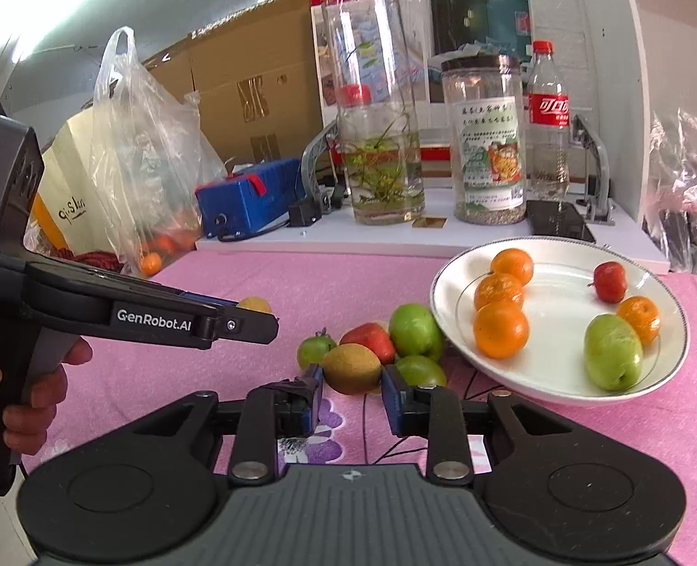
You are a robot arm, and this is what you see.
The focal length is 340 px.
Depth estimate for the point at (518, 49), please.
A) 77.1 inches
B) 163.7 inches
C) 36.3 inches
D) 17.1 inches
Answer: D) 17.1 inches
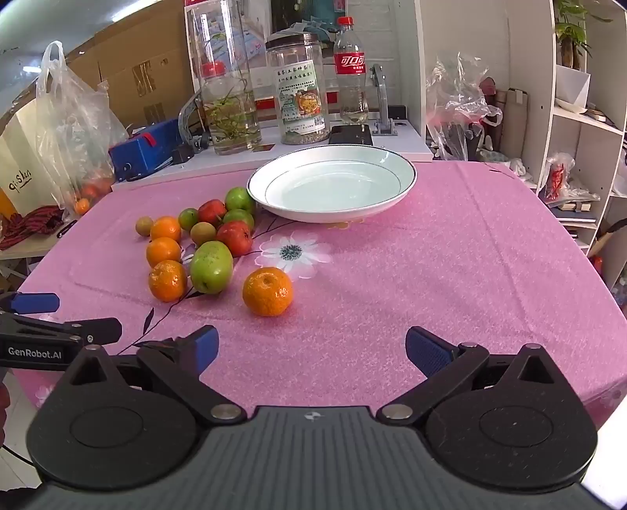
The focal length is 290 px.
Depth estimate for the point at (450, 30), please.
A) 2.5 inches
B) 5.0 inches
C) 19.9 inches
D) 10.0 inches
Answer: C) 19.9 inches
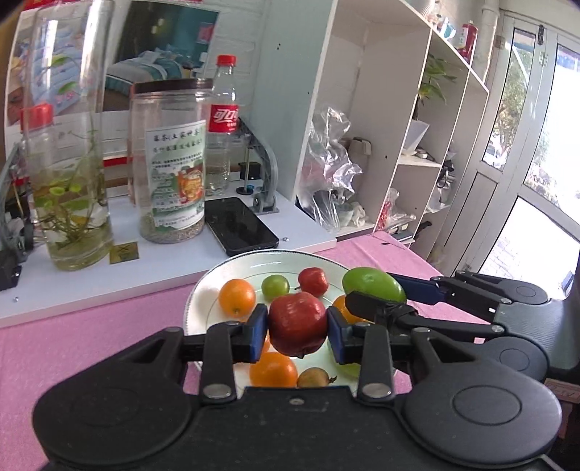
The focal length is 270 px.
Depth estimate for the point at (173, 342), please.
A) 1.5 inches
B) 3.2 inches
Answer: B) 3.2 inches
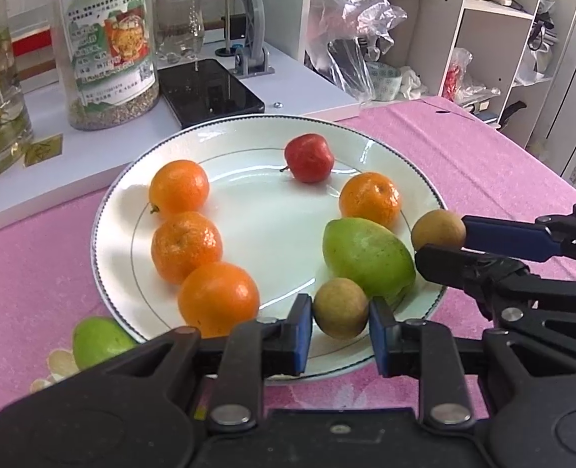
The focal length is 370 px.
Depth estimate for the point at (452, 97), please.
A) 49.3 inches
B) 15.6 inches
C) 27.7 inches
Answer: C) 27.7 inches
